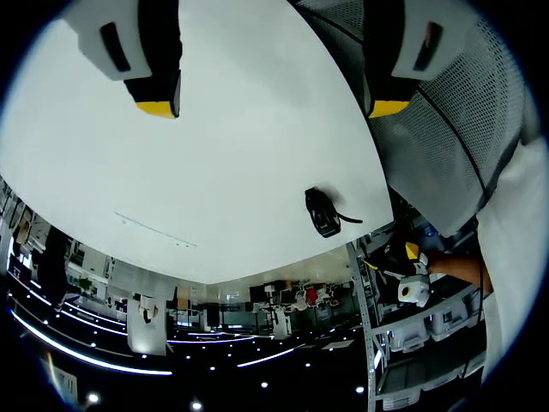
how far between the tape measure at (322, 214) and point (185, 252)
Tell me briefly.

Just about 0.52 metres.

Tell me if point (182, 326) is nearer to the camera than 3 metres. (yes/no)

No

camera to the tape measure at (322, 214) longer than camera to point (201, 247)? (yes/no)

No

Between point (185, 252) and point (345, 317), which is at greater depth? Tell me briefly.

That's point (345, 317).

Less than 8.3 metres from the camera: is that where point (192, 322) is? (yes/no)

Yes

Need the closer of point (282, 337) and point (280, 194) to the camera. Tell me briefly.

Point (280, 194), I think.

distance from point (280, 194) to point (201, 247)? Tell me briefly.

It's about 0.36 metres.

